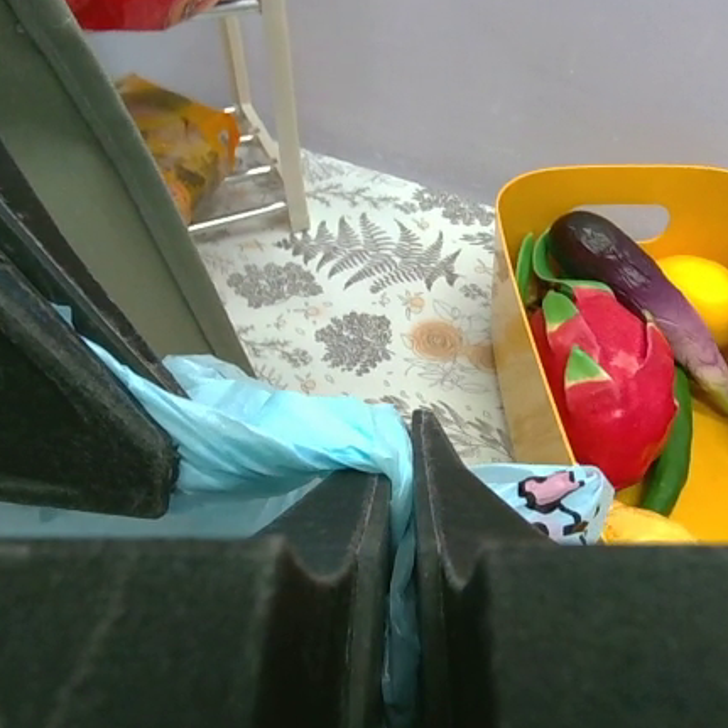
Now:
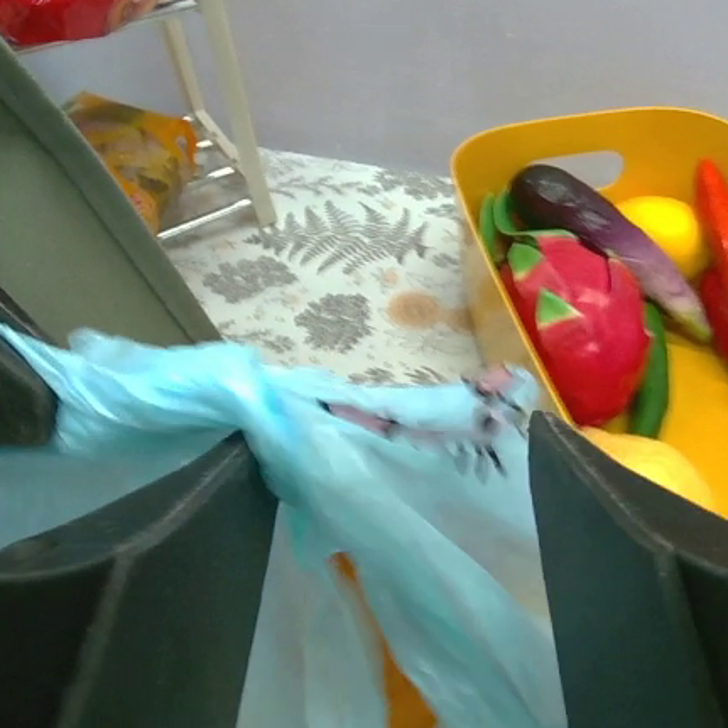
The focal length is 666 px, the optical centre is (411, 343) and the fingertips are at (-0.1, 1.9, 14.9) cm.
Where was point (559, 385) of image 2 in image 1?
[577, 446]
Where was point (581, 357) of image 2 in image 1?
[605, 422]
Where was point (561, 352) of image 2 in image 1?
[584, 413]
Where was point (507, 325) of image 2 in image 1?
[530, 369]
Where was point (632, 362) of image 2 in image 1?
[656, 432]
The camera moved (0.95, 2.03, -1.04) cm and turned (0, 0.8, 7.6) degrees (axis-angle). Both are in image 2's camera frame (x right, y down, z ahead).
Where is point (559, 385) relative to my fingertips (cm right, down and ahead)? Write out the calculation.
Match in image 1: (577, 446)
Lens distortion: small
Without the rotation = (577, 446) rotated by (0, -0.8, -7.6) degrees = (579, 423)
Disparity in y = 423 - 385 = 38 px
Pixels from centre = 423 - 343 = 80 px
Depth = (focal length × move down - pixels from centre × move ahead) / disparity = (666 × 2.03 - 80 × (-1.04)) / 38 = (1351.98 - (-83.2)) / 38 = 1435.18 / 38 = 37.8 cm
Right of the camera = (x - centre x) × depth / focal length = (559 - 411) × 37.8 / 666 = 8.4 cm
Down from the camera = (y - centre y) × depth / focal length = (385 - 343) × 37.8 / 666 = 2.4 cm
Offset = (right, down, depth) - fingertips = (8.4, 2.4, 37.8) - (-0.1, 1.9, 14.9) = (8.5, 0.5, 22.9) cm
If I closed now, would that point be between the fingertips? no
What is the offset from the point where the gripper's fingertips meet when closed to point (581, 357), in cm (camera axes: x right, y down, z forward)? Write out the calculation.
Match in image 1: (605, 422)
Lens distortion: small
Without the rotation = (605, 422) rotated by (0, -0.8, -7.6) degrees = (604, 396)
Disparity in y = 396 - 357 = 39 px
Pixels from centre = 396 - 343 = 53 px
Depth = (focal length × move down - pixels from centre × move ahead) / disparity = (666 × 2.03 - 53 × (-1.04)) / 39 = (1351.98 - (-55.12)) / 39 = 1407.1 / 39 = 36.1 cm
Right of the camera = (x - centre x) × depth / focal length = (581 - 411) × 36.1 / 666 = 9.2 cm
Down from the camera = (y - centre y) × depth / focal length = (357 - 343) × 36.1 / 666 = 0.8 cm
Offset = (right, down, depth) - fingertips = (9.2, 0.8, 36.1) - (-0.1, 1.9, 14.9) = (9.3, -1.1, 21.2) cm
If I closed now, would that point be between the fingertips? no
